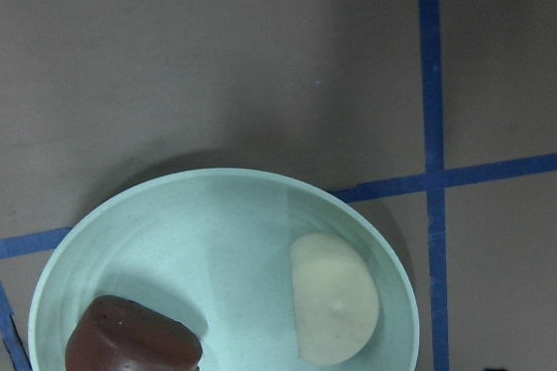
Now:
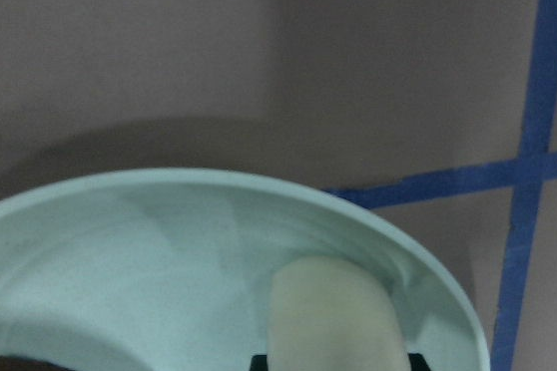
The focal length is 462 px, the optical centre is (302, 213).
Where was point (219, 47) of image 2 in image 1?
[251, 110]
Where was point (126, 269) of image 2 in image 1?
[191, 239]
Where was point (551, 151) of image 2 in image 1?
[445, 169]
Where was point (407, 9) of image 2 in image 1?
[351, 90]
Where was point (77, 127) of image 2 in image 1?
[172, 152]
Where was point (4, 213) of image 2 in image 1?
[140, 191]
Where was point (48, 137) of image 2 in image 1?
[156, 158]
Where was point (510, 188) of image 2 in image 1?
[424, 193]
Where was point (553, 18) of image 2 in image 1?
[433, 93]
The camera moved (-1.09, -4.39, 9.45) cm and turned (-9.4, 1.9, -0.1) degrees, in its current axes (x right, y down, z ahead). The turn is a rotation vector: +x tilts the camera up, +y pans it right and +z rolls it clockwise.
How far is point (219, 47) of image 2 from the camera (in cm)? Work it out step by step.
Match in image 1: (251, 110)
Lens distortion: small
Without the rotation = (251, 110) rotated by (9.4, -1.9, 0.1) degrees = (233, 26)
Shift in y = 26 - 47 = -21 px
Pixels from centre = 26 - 213 = -187 px
Depth = (focal length · move down - pixels from centre · move ahead) / shift = (462 · (-4.39) - (-187) · 9.45) / (-21) = (-2028.18 - (-1767.15)) / (-21) = -261.03 / (-21) = 12.4 cm
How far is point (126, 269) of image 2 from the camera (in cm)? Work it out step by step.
Match in image 1: (191, 239)
Lens distortion: small
Without the rotation = (191, 239) rotated by (9.4, -1.9, 0.1) degrees = (174, 163)
Shift in y = 163 - 269 = -106 px
Pixels from centre = 163 - 213 = -50 px
Depth = (focal length · move down - pixels from centre · move ahead) / shift = (462 · (-4.39) - (-50) · 9.45) / (-106) = (-2028.18 - (-472.5)) / (-106) = -1555.68 / (-106) = 14.7 cm
